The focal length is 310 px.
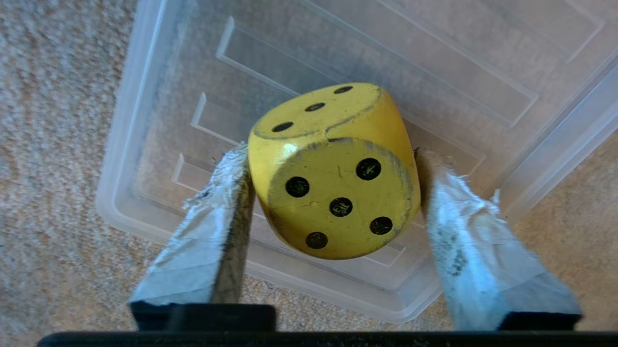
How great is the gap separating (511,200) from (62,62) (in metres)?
0.227

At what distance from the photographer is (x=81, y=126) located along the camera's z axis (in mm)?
146

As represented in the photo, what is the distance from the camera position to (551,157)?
0.153 metres

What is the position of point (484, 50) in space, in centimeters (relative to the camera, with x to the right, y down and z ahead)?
(7.3, -5.2, 12.9)

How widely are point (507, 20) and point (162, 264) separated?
151 mm

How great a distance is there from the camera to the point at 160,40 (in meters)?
0.127

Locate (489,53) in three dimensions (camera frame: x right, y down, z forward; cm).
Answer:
(7.5, -5.1, 12.9)

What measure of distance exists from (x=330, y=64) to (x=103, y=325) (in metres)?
0.229

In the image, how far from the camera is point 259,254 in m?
0.183

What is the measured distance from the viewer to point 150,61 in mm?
130

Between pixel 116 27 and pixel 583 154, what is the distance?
8.67 inches

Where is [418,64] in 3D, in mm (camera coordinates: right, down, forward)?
(46, -47, 132)

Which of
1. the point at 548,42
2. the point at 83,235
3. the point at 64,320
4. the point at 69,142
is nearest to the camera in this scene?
the point at 548,42

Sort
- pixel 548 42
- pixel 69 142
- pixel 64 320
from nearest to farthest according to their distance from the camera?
pixel 548 42, pixel 69 142, pixel 64 320

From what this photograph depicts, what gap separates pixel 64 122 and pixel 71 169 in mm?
26

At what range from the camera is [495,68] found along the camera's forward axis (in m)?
0.132

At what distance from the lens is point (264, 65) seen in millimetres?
131

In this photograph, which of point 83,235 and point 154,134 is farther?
point 83,235

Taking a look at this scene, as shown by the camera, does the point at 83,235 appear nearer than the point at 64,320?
Yes

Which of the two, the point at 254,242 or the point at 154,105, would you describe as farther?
the point at 254,242

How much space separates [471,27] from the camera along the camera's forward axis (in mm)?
125

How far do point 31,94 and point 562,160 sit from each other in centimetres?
25.3

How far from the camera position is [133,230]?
0.165 m
